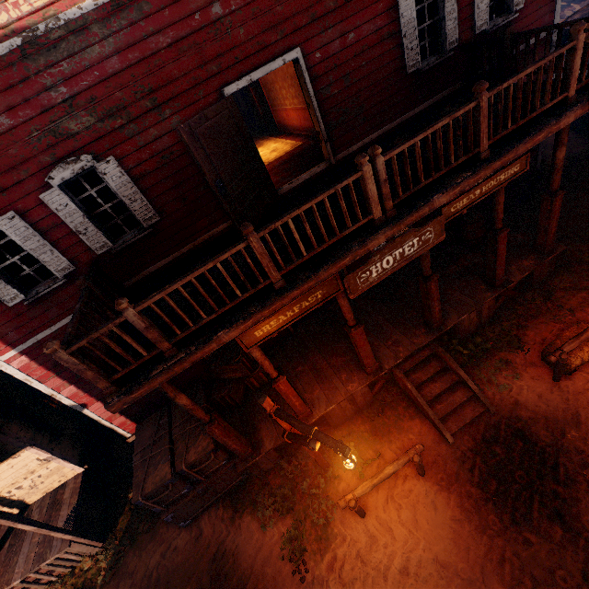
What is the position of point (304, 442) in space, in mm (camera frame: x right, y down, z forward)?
(155, 2367, 4719)

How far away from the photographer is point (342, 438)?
7.39 metres

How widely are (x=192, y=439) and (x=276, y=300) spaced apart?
4.65m

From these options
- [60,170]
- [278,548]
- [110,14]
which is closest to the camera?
[110,14]

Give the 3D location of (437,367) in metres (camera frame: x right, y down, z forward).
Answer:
(3.43, 1.75, 7.06)

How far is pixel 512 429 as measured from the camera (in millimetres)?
6199

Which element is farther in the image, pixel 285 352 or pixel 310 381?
pixel 285 352

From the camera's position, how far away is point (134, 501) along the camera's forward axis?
640 cm

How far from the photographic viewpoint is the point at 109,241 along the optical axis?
6109 millimetres

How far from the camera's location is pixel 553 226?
24.0 feet

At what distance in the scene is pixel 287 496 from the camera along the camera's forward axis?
22.6 feet

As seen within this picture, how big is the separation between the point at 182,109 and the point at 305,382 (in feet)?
21.9

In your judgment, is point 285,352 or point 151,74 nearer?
point 151,74

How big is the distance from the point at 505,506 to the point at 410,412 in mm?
2302

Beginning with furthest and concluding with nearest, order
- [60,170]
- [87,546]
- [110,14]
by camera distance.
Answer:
[87,546], [60,170], [110,14]

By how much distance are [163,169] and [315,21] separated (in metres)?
4.13

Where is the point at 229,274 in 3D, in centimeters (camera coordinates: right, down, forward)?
(-121, -37, 547)

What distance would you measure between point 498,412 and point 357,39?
856 centimetres

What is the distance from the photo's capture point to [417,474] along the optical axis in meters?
6.29

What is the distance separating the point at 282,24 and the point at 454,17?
413 centimetres

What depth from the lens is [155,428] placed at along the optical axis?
7.57 m

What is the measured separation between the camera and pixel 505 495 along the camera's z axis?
552cm

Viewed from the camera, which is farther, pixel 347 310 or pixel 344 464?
pixel 347 310
